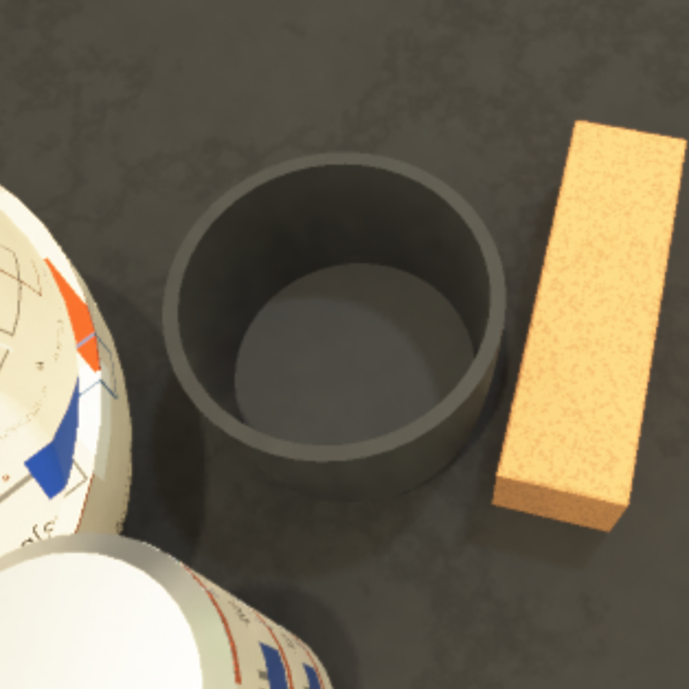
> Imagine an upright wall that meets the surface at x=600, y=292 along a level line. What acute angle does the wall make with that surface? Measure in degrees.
90
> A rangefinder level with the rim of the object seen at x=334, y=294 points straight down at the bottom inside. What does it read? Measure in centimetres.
5.4
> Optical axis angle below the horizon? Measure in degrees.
66
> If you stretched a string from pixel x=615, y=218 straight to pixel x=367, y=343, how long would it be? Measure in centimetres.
8.9
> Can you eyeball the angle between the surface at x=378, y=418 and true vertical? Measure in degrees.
90
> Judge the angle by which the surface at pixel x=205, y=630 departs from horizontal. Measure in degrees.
44
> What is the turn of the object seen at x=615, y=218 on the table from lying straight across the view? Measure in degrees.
74
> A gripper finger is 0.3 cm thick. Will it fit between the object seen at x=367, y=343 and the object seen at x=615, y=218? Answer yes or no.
Yes
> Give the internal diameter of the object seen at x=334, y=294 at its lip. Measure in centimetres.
8.4
